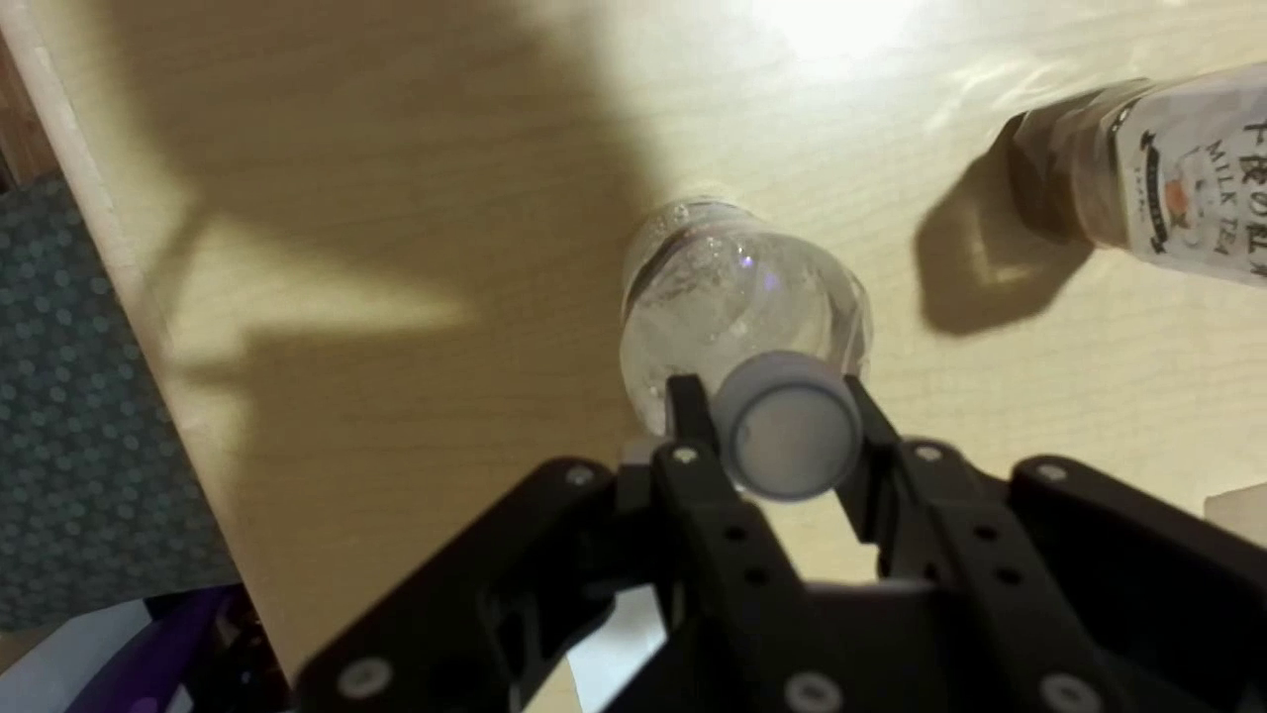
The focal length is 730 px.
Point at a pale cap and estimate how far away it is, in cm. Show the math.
Location: (791, 447)
Opposite edges: (768, 351), (808, 499)
Size in pixels = sqrt((808 - 768)^2 + (499 - 351)^2) = 153 px
Actual size: about 3.2 cm
Distance from the camera = focal length * actual size / size in pixels = 730 * 3.2 / 153 = 15.3 cm
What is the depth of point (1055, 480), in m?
0.119
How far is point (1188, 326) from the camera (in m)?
0.341
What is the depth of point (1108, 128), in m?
0.250
